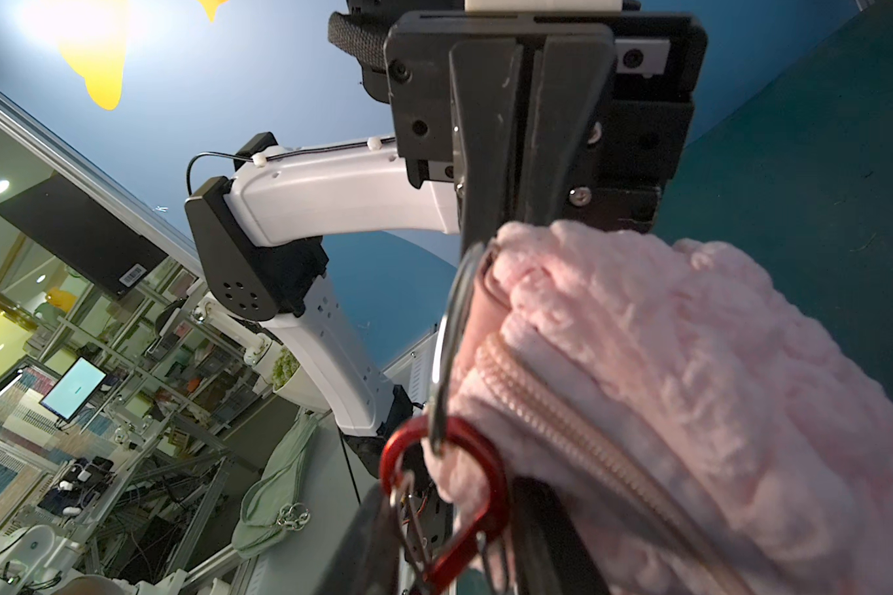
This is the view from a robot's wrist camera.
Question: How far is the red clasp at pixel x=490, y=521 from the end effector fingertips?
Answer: approximately 0.012 metres

